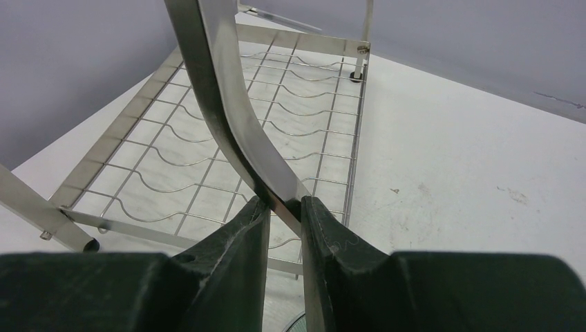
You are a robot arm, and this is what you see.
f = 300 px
quick check: the spot at <253, 148> or the spot at <493, 186> closer to cam? Should be the spot at <253, 148>.
Can you tell me which is farther away, the spot at <218, 65> or the spot at <56, 74>? Farther: the spot at <56, 74>
camera distance: the spot at <205, 63> less than the spot at <457, 204>? Return a boolean. true
Give me the range from the camera to the spot at <204, 220>. No need to be exact. 355 millimetres from the camera.
What's the spatial distance between the spot at <56, 74> and the spot at <253, 148>? No need to be exact. Looks like 474 millimetres.
Could you work out the distance between the spot at <204, 220> and the spot at <205, 63>? No need to be exact. Close to 301 millimetres.
